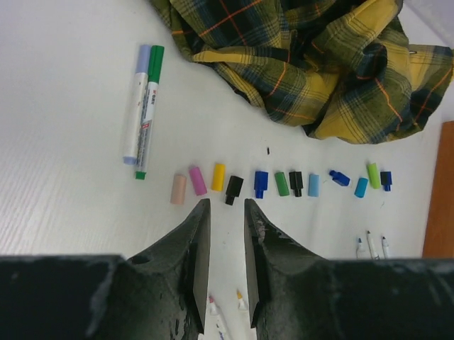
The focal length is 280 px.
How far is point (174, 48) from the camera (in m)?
0.301
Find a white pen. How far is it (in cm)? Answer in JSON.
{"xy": [371, 241], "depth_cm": 43.1}
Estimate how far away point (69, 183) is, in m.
0.247
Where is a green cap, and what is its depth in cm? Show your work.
Position in the image: (157, 54)
Edge pixels: (152, 81), (158, 45)
Size in the image = sqrt((158 - 152)^2 + (81 - 45)^2) = 36 px
Real size ≈ 3.9 cm
Distance = focal length * real size / size in the image = 280 * 3.9 / 36 = 30.3 cm
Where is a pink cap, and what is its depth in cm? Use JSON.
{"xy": [194, 171], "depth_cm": 29.7}
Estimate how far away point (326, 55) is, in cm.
29.4
